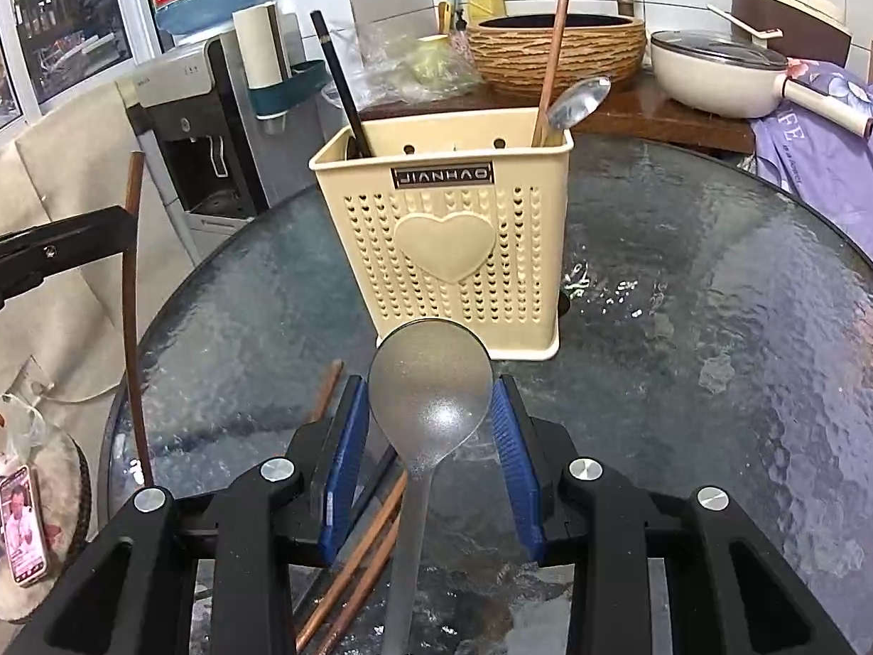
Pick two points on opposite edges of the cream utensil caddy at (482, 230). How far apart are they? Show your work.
Physical size: about 13.4 cm
Opposite edges: (332, 219), (563, 237)
Apparent size = sqrt((563 - 332)^2 + (237 - 219)^2) = 232 px
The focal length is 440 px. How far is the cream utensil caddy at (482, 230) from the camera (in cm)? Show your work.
Depth = focal length * physical size / apparent size = 440 * 13.4 / 232 = 25.4 cm
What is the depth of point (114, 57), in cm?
81.2
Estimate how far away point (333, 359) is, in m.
0.329
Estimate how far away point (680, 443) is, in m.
0.221
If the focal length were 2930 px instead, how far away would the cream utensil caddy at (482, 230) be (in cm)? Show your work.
Depth = focal length * physical size / apparent size = 2930 * 13.4 / 232 = 169.2 cm
